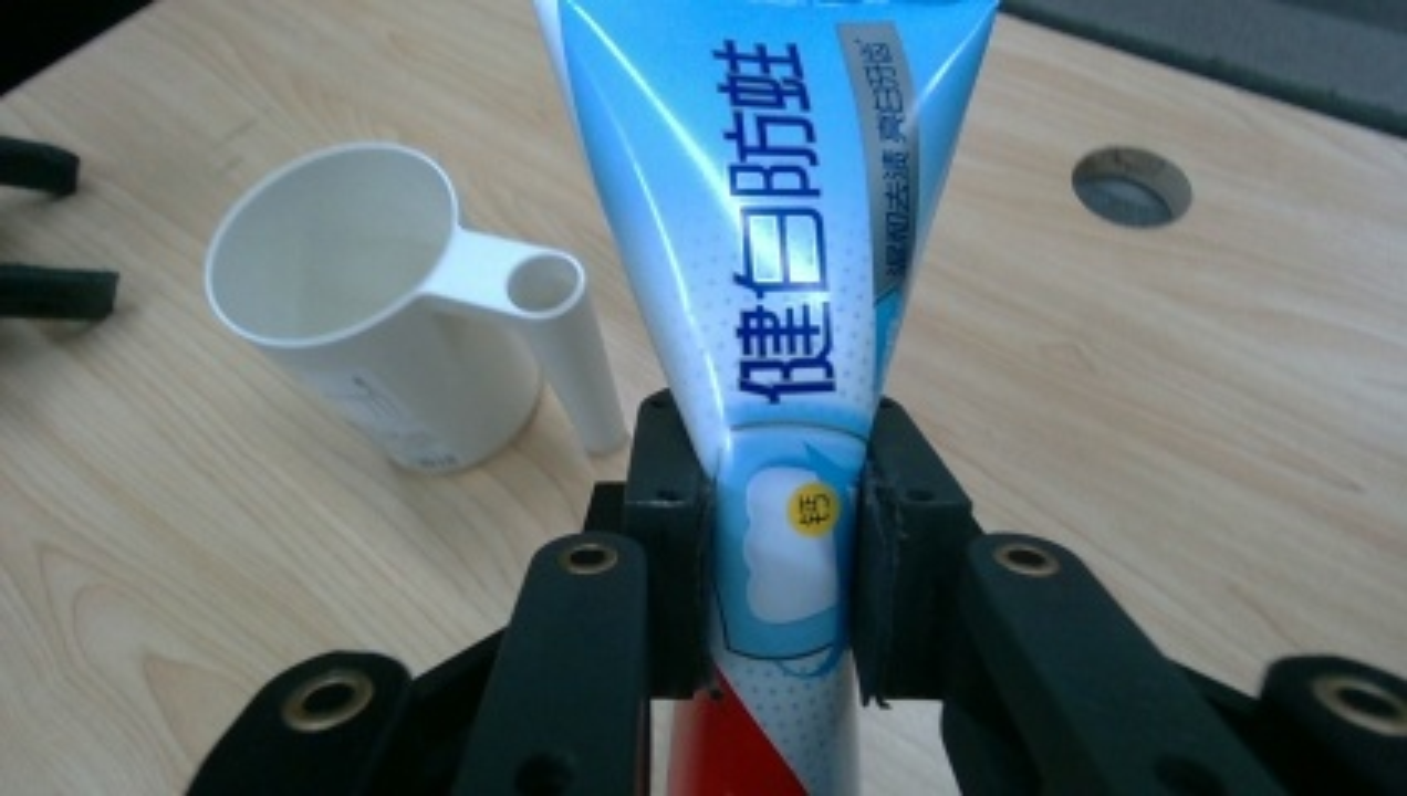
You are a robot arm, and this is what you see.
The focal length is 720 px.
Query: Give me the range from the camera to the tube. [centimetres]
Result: 8.3cm.
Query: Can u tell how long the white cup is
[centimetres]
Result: 14.3cm.
